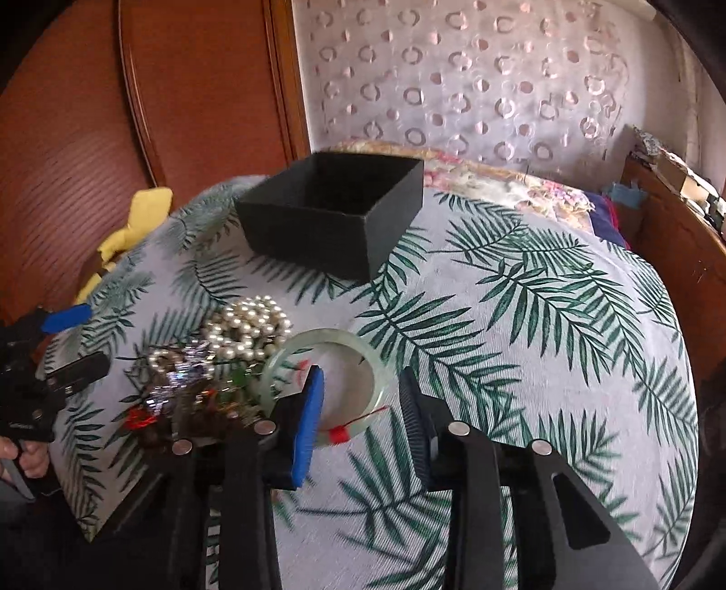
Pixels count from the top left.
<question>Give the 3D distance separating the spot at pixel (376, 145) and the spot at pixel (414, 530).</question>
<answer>150.9 cm</answer>
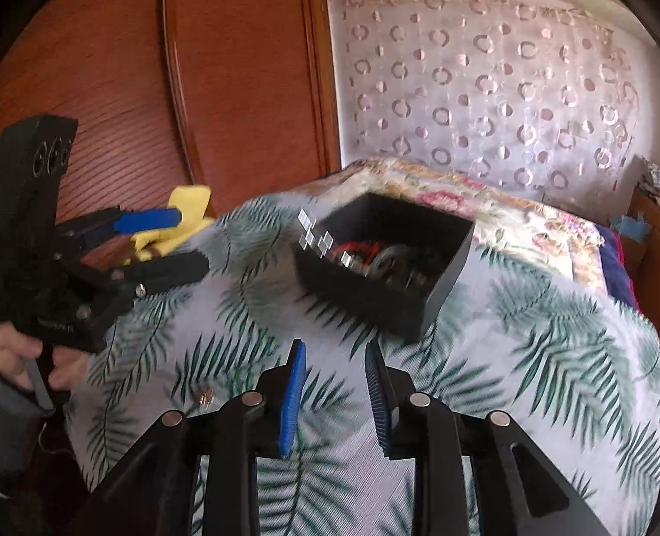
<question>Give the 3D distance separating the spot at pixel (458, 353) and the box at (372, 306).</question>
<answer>7.9 cm</answer>
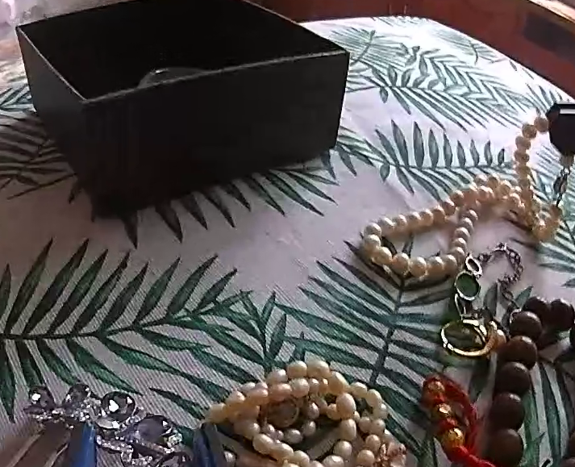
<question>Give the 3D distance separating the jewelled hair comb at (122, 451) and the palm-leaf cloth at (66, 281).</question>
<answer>7.4 cm</answer>
